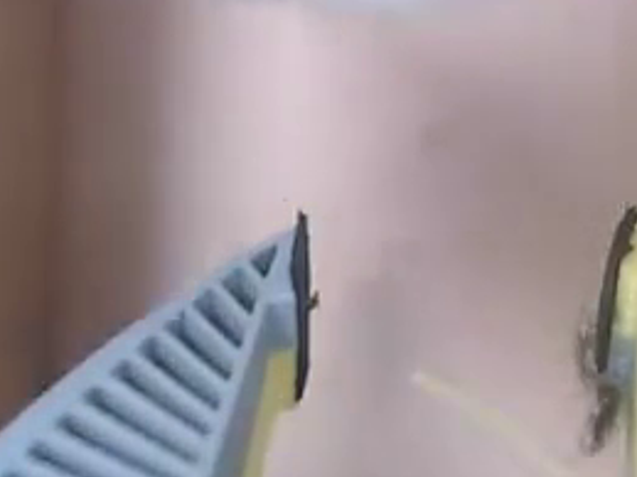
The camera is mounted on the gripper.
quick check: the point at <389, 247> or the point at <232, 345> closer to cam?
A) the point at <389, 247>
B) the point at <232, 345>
B) the point at <232, 345>

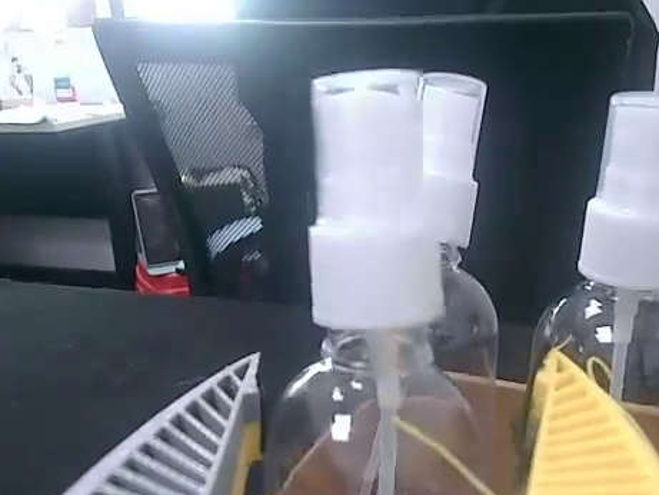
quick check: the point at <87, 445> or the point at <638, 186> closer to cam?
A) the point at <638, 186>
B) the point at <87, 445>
A) the point at <638, 186>

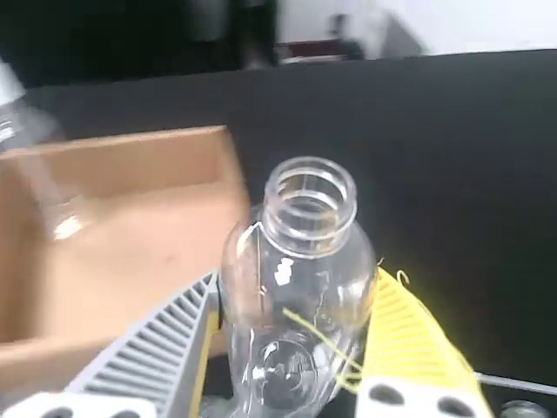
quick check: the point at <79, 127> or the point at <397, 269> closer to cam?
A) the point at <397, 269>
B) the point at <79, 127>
A) the point at <397, 269>

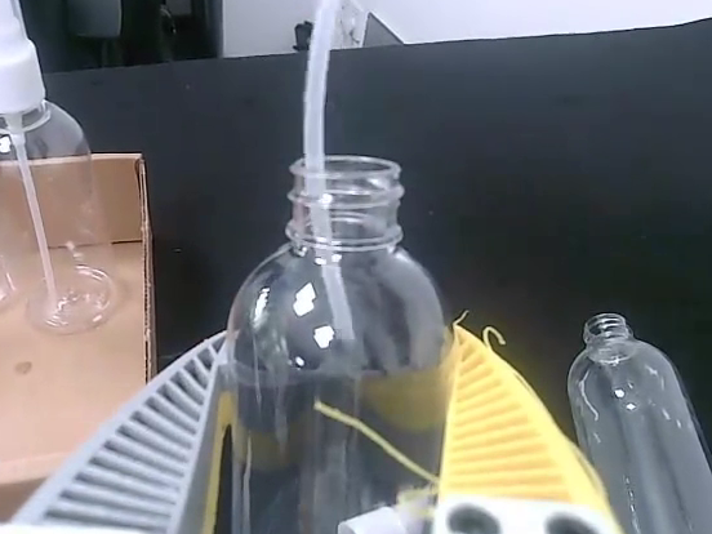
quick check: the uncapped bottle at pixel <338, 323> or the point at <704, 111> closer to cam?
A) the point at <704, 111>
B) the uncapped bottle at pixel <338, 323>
B) the uncapped bottle at pixel <338, 323>

